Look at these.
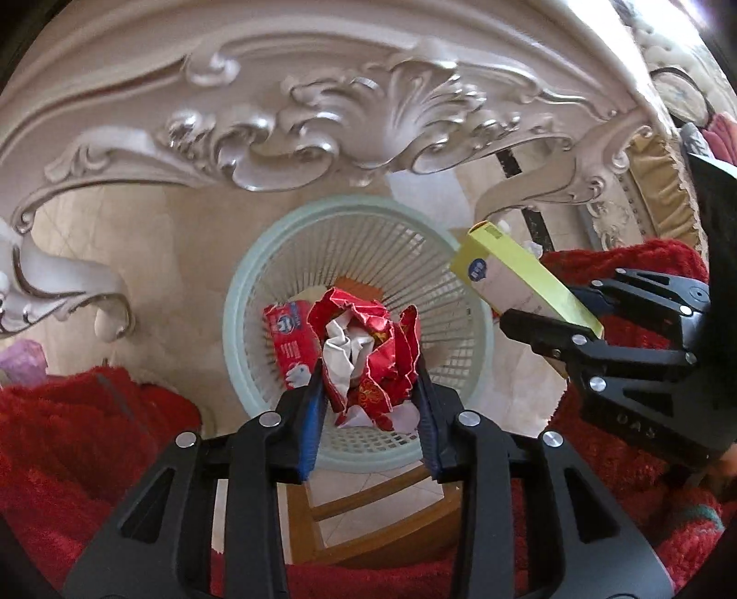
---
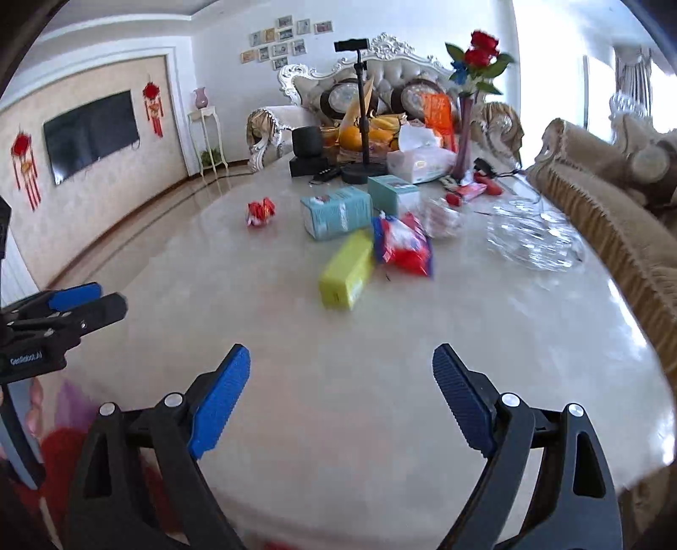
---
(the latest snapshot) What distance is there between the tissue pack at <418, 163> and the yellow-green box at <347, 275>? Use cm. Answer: Approx. 36 centimeters
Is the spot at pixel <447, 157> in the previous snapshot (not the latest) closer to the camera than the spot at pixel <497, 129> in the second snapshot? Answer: Yes
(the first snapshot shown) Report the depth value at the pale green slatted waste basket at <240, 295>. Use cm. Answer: Approx. 21 centimeters
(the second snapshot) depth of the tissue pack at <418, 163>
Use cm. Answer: Approx. 46 centimeters
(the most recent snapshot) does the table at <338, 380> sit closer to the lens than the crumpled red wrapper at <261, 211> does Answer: Yes
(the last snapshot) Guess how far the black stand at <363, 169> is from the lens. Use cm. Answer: Approx. 55 centimeters
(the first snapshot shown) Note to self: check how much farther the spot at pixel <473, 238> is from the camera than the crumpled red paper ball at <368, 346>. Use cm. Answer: Approx. 4 centimeters
